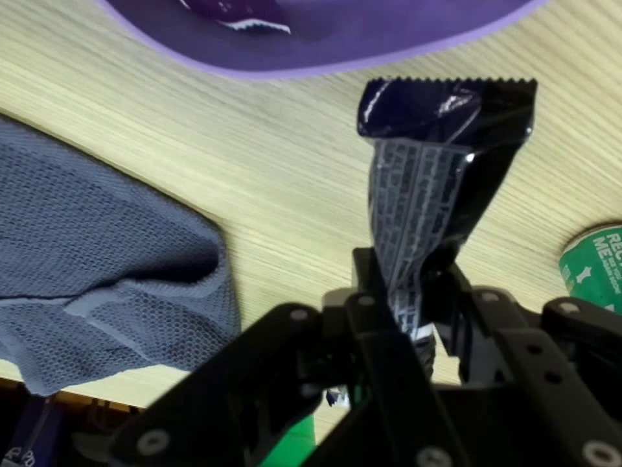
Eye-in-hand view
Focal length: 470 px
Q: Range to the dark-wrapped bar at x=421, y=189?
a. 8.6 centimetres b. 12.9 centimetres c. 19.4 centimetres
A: b. 12.9 centimetres
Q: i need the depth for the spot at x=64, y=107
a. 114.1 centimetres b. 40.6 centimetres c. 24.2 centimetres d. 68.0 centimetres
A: c. 24.2 centimetres
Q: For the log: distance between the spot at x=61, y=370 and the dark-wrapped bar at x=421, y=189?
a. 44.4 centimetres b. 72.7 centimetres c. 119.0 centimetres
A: a. 44.4 centimetres
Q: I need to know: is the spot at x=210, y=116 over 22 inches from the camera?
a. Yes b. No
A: b. No
